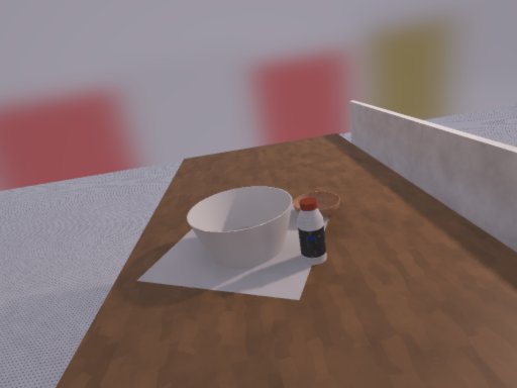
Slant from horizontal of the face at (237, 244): 74 deg
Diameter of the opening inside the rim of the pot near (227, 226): 0.206 m
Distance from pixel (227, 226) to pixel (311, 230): 0.245 m
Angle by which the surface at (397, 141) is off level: 90 deg
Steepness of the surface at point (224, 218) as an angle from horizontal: 74 deg
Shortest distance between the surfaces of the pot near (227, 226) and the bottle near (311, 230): 0.023 m
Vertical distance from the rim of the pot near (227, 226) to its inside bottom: 0.086 m
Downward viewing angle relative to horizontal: 21 deg
